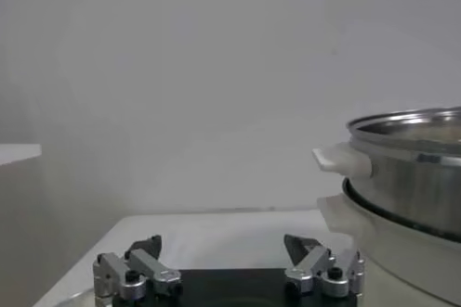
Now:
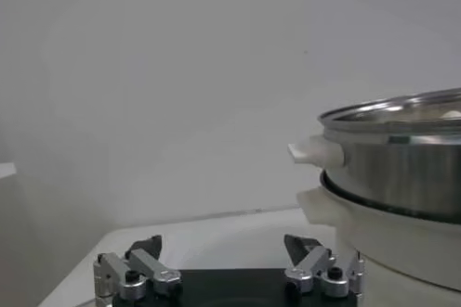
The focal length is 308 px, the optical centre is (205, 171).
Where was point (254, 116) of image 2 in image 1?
[276, 115]
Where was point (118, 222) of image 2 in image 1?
[133, 208]
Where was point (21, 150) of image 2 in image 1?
[44, 131]
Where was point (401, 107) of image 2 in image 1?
[432, 119]
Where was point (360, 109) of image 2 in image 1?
[390, 118]
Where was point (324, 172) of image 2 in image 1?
[347, 180]
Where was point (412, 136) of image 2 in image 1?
[443, 157]
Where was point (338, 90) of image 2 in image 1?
[365, 94]
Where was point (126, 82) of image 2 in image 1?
[151, 71]
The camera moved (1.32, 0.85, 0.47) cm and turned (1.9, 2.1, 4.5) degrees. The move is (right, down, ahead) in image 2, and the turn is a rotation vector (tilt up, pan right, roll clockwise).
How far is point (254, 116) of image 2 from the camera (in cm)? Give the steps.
Same point in image 1: (276, 115)
Lens distortion: small
Without the rotation = (276, 115) rotated by (-1.9, -2.1, -4.5) degrees = (260, 121)
Parallax in x = 260 − 254 = 6 px, too small to triangulate
Depth by eye ≈ 63.6 cm
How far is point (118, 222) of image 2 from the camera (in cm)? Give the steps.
Same point in image 1: (133, 208)
Lens distortion: small
Without the rotation = (133, 208) rotated by (-1.9, -2.1, -4.5) degrees = (124, 225)
Parallax in x = 124 − 118 = 6 px, too small to triangulate
Depth by eye ≈ 71.7 cm
